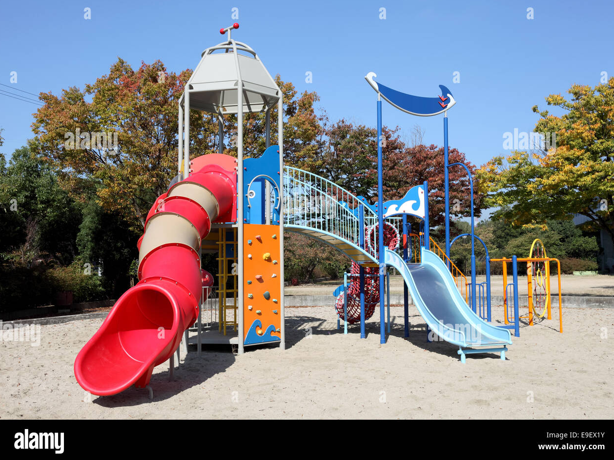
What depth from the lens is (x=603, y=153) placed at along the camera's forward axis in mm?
18080

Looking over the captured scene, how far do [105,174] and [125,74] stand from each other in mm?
4849

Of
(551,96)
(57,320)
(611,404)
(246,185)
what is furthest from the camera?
(551,96)

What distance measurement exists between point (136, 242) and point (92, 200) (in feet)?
9.02

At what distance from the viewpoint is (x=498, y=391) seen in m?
6.53

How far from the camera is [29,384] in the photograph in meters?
7.30

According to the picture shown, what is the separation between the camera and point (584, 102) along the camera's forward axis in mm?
18436

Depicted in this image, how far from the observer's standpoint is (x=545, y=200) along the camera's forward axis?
746 inches

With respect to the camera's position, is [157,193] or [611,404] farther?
[157,193]

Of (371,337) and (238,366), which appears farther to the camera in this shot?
(371,337)

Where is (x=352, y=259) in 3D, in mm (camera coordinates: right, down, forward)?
(1101, 708, 12114)

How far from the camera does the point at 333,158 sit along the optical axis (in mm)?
32541

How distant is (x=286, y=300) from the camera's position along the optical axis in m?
20.5

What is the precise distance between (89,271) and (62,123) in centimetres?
707

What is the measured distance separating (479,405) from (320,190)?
5918mm

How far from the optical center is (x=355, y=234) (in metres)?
11.6

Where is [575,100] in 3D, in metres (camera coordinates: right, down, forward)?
(10.41, -5.04, 19.34)

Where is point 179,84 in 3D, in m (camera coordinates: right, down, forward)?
(-4.80, -5.47, 18.87)

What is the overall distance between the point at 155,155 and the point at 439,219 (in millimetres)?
17068

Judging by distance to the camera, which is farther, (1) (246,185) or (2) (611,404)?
(1) (246,185)

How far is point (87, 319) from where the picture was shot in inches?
608

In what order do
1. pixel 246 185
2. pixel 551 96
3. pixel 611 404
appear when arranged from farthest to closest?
1. pixel 551 96
2. pixel 246 185
3. pixel 611 404

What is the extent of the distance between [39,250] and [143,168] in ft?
29.6
